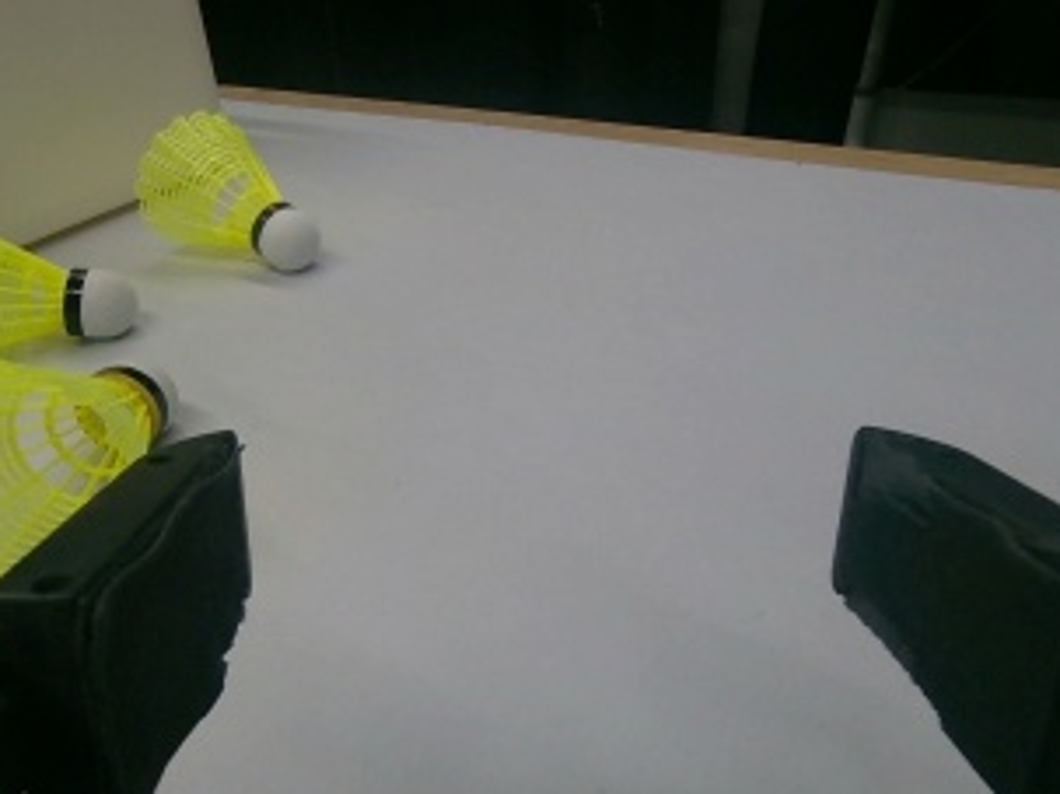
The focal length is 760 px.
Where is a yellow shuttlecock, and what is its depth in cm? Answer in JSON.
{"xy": [208, 194], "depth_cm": 33.6}
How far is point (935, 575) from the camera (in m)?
0.080
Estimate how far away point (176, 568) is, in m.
0.076
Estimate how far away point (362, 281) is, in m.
0.327
